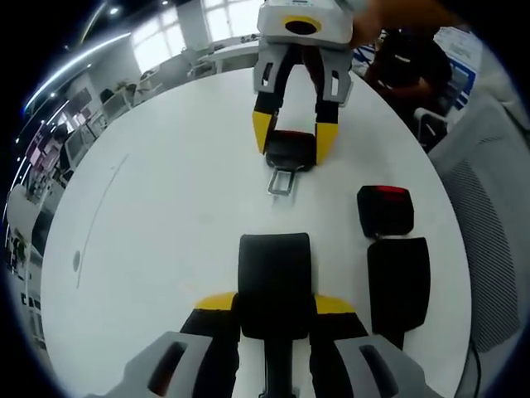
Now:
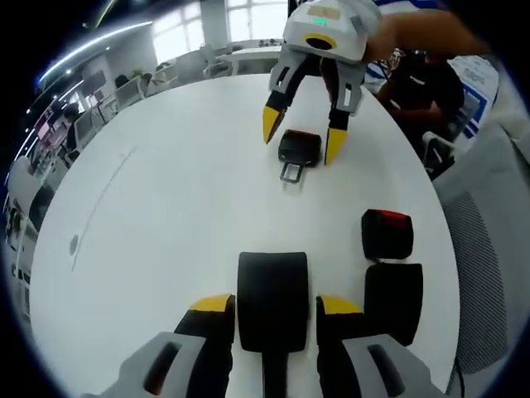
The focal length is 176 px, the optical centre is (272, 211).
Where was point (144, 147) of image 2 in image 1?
[136, 155]
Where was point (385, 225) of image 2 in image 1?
[382, 200]
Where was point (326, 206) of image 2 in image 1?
[320, 188]
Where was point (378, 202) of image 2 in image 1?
[373, 180]
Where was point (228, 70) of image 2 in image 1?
[212, 69]
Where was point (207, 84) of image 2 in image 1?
[192, 86]
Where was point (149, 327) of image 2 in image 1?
[157, 330]
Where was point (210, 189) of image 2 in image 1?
[203, 186]
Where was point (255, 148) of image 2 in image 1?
[244, 140]
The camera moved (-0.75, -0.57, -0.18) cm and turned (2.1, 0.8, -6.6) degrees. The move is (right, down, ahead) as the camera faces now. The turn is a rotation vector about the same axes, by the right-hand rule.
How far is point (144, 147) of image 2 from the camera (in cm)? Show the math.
Same point in image 1: (136, 155)
Lens distortion: too large to triangulate
Estimated depth ≈ 26.4 cm
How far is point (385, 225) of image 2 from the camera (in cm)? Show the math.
Same point in image 1: (382, 200)
Lens distortion: too large to triangulate
Estimated depth ≈ 13.1 cm
